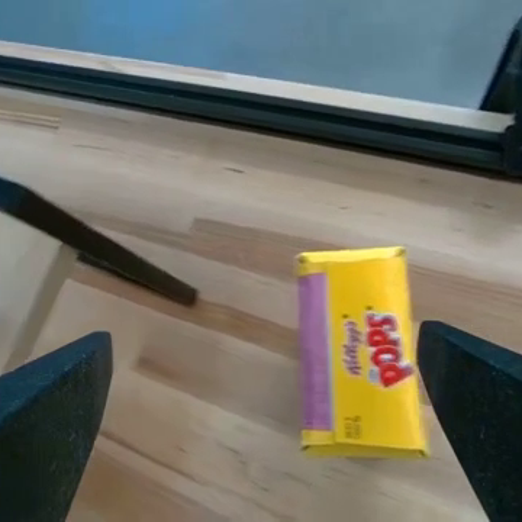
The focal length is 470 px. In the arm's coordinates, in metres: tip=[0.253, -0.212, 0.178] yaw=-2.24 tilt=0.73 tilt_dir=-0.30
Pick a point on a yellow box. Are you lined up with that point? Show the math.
Yellow box: pixel (358, 369)
Going straight down, the gripper lands at: (304, 366)
Offset right in the image ≈ 0.019 m
Offset up in the image ≈ -0.002 m
Image right, in the arm's axes = (cos(yaw), sin(yaw)) = (cos(-2.24), sin(-2.24)) = (-0.620, -0.784)
Image up, in the arm's axes = (-sin(yaw), cos(yaw)) = (0.784, -0.620)
Move = offset right * image right + offset up * image up = 0.019 * (-0.620, -0.784) + (-0.002) * (0.784, -0.620) = (-0.013, -0.014) m
New position = tip + move = (0.253, -0.212) + (-0.013, -0.014) = (0.240, -0.226) m
Distance to move = sqrt((-0.013)^2 + (-0.014)^2) = 0.019 m
Lined up (within 0.02 m)? 0.019 < 0.02, so yes
